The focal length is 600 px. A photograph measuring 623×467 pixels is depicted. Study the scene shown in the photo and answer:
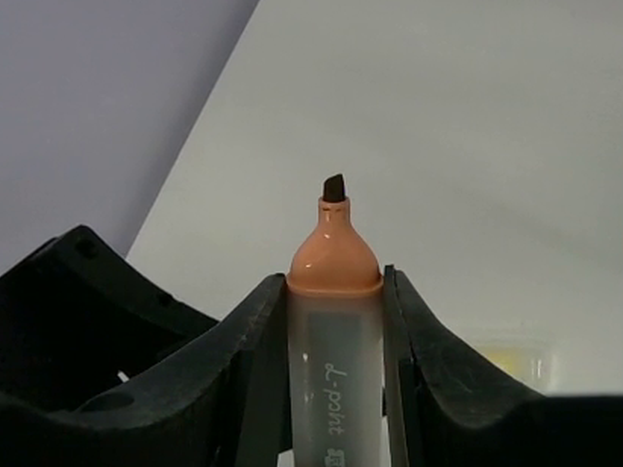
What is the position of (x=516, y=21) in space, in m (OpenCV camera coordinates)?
(0.145, -0.150, 0.409)

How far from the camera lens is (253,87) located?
1.976 ft

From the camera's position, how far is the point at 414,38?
472mm

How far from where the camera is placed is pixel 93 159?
632 mm

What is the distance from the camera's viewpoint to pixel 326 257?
0.138 metres

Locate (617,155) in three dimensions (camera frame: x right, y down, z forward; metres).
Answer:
(0.177, -0.045, 0.331)

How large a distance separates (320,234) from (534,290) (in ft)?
0.794

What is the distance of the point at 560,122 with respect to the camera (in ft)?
1.190

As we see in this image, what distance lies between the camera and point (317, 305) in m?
0.140

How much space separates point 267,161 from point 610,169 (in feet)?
1.004

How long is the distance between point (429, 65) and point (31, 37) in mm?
364

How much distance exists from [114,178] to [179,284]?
150mm

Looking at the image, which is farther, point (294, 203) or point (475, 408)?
point (294, 203)

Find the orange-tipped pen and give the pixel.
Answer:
(332, 405)

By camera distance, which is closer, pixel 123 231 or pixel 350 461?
pixel 350 461

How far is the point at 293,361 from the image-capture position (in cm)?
14.6

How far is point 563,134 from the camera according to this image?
35.9 cm
